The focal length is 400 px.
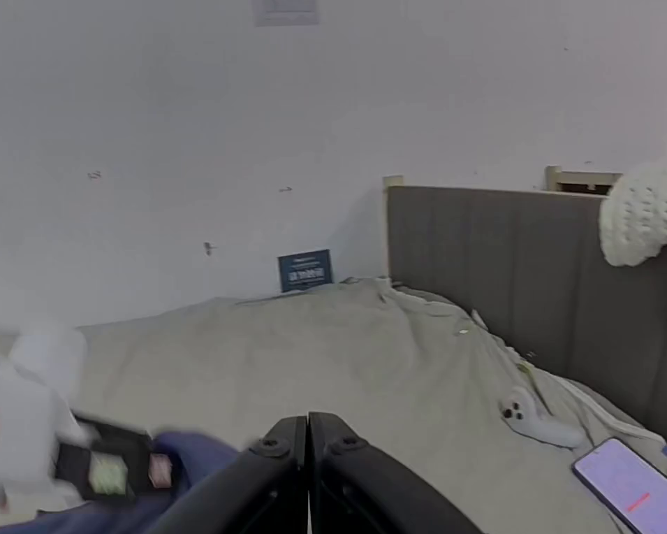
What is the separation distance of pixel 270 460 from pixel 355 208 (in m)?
1.286

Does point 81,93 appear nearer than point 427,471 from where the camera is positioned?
No

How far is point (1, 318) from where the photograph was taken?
1.047 m

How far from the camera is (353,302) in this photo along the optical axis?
1.072 metres

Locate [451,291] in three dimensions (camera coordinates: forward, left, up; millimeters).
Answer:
(907, -277, -58)

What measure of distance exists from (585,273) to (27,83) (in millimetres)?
1540

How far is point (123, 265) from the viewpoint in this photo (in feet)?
3.786

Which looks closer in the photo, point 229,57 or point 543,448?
point 543,448

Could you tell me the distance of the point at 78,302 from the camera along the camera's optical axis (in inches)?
44.36

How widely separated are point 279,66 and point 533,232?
956mm

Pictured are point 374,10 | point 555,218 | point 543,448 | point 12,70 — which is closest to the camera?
point 543,448

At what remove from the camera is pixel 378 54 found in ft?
4.114

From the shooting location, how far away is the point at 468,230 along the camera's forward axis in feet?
2.690

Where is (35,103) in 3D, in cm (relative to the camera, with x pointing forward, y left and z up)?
(95.8, 95.1, 51.4)

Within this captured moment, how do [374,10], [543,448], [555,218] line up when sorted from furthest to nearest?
[374,10], [555,218], [543,448]

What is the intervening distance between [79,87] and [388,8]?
1.095 metres

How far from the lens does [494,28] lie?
135.7cm

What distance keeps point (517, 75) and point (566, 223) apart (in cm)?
121.7

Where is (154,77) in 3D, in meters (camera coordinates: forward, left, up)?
(1.066, 0.557, 0.590)

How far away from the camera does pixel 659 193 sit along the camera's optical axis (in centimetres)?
30.6

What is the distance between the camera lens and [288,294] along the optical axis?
4.013 ft

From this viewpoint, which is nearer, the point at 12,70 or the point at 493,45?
the point at 12,70

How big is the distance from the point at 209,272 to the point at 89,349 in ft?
1.515
